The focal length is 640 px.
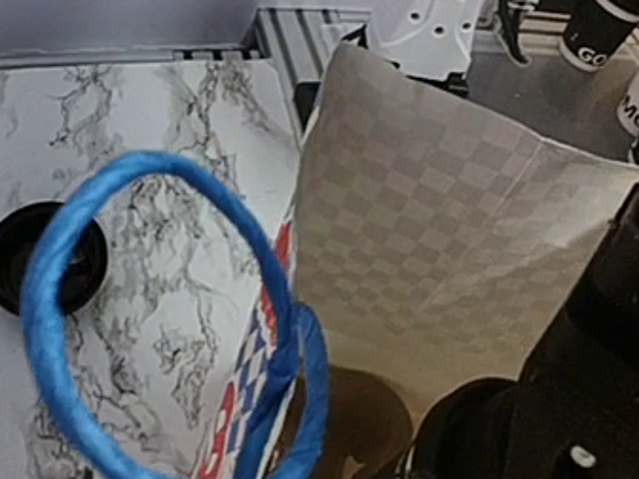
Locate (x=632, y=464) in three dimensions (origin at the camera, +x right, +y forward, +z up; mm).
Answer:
(58, 105, -42)

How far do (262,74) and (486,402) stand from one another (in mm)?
457

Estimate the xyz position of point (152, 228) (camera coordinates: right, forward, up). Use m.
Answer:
(-0.124, 0.466, 0.008)

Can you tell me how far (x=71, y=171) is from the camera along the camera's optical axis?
47.5 centimetres

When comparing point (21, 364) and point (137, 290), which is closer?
point (21, 364)

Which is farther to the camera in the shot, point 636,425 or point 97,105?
point 97,105

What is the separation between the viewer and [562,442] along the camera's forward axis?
0.113m

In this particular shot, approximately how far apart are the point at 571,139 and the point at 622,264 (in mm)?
584

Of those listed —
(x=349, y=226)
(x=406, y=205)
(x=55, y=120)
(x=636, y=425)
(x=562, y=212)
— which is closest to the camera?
(x=636, y=425)

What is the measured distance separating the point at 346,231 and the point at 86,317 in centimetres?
23.4

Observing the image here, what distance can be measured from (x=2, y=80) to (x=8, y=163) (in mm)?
98

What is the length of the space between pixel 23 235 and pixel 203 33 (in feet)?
1.035

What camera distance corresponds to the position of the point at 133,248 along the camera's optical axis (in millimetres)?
453

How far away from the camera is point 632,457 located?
0.105 m

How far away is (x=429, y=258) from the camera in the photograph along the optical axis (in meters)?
0.261

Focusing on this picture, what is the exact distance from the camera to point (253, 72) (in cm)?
57.9

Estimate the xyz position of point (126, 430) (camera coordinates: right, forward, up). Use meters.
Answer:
(-0.120, 0.383, -0.124)

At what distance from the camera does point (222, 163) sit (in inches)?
20.22

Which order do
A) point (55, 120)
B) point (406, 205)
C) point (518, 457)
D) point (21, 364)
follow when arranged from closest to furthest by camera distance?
point (518, 457), point (406, 205), point (21, 364), point (55, 120)

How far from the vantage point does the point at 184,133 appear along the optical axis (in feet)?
1.711

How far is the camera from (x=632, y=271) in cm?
10.4

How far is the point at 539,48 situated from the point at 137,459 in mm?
623

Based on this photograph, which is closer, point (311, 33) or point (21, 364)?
point (21, 364)
